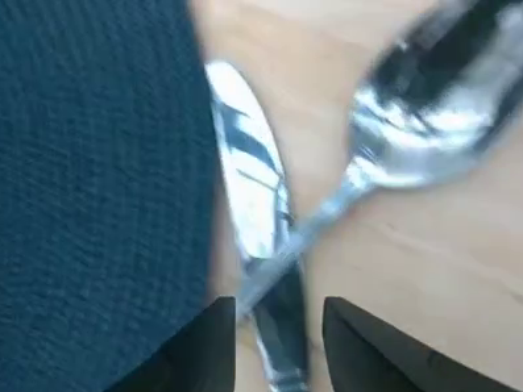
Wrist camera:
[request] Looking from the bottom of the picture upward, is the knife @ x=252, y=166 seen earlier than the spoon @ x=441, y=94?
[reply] Yes.
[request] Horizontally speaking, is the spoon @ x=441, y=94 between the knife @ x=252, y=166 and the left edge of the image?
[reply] No.
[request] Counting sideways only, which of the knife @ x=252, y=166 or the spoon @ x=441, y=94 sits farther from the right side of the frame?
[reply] The knife.
